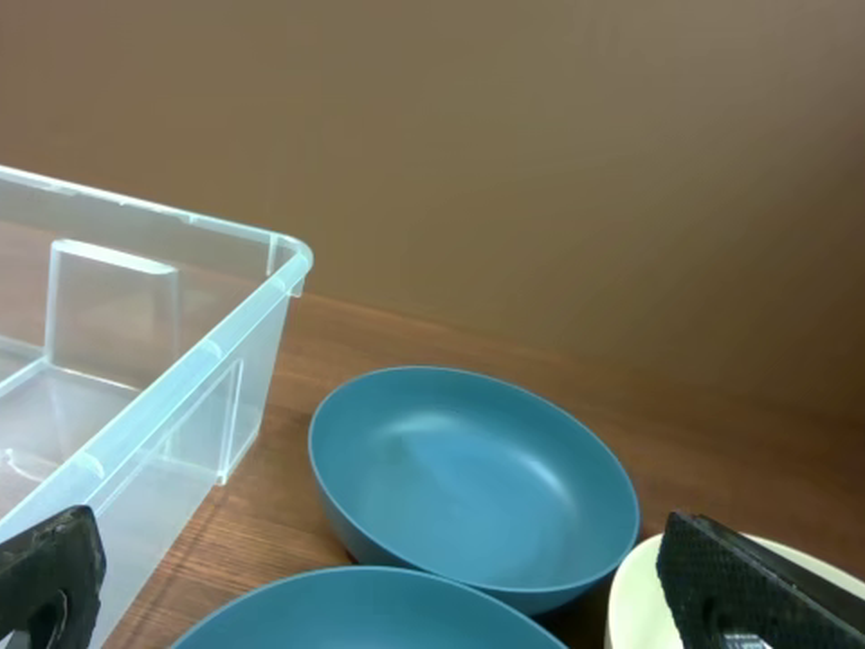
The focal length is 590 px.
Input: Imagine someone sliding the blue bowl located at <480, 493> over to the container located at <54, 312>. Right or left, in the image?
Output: left
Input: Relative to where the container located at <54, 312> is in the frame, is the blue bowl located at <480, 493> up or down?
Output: down
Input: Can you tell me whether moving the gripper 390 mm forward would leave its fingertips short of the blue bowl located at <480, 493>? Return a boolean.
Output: False
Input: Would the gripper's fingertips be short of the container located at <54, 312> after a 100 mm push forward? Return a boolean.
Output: True
